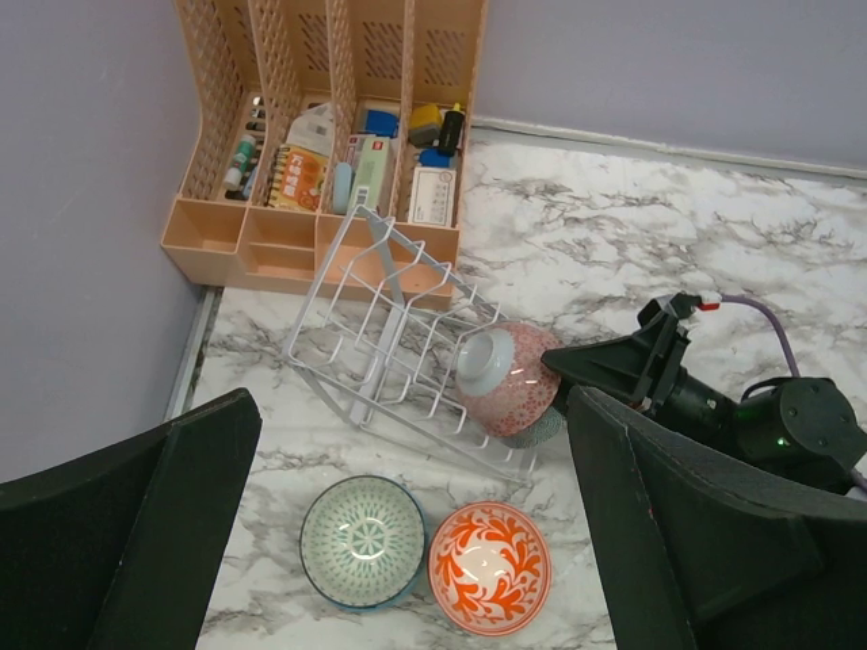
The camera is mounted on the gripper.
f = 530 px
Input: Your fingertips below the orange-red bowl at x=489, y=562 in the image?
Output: No.
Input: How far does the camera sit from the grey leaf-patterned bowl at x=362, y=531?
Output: From the viewpoint of this photo, the grey leaf-patterned bowl at x=362, y=531 is 53.8 cm away.
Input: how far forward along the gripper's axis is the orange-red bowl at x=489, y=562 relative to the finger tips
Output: Along the gripper's pointing direction, the orange-red bowl at x=489, y=562 lies ahead of the fingertips by 8.0 cm.
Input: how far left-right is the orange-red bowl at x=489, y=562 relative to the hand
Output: The TCP must translate sideways to align with the orange-red bowl at x=489, y=562, by 5.9 cm to the right.
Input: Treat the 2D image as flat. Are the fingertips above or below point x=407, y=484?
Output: In the 2D image, the fingertips are above point x=407, y=484.
